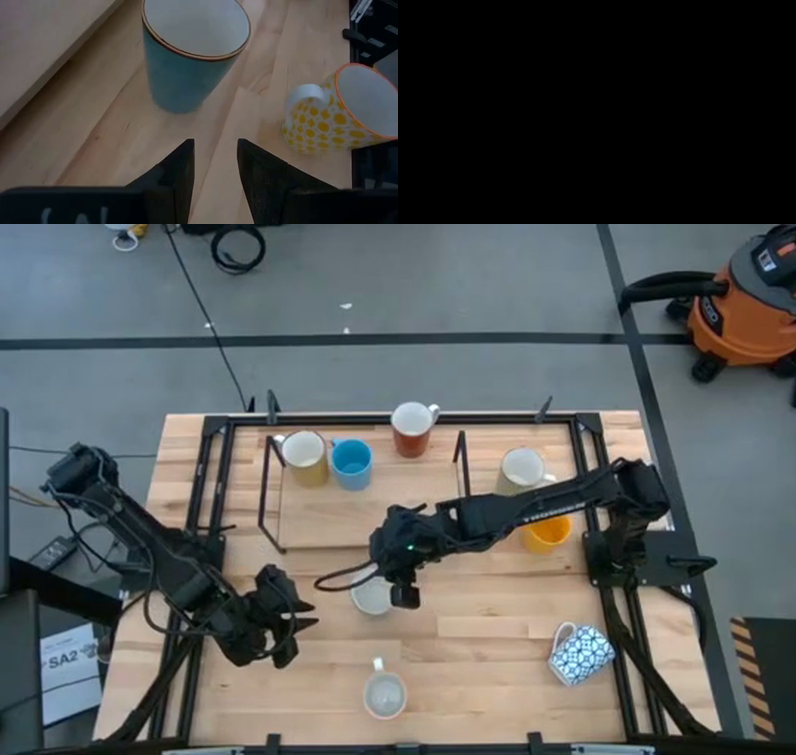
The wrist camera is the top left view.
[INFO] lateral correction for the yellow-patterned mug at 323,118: Right.
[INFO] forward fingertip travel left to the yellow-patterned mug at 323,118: 0.10 meters.
